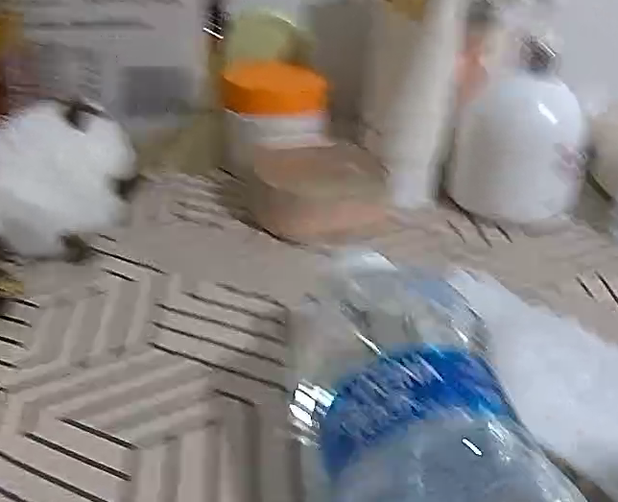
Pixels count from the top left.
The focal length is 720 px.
est. distance the surface at (577,320) to the surface at (424,260): 8.1 centimetres
camera depth of the surface at (581,268): 35.6 centimetres
measured depth of the surface at (88,368): 27.0 centimetres
true distance the surface at (368,217) to the surface at (495,75): 11.0 centimetres
the surface at (501,1) distance from viewpoint: 39.2 centimetres
the surface at (577,320) depth (from camera): 31.4 centimetres
spatial distance the surface at (501,1) to the surface at (88,368): 30.0 centimetres
camera range to the surface at (495,75): 38.5 centimetres
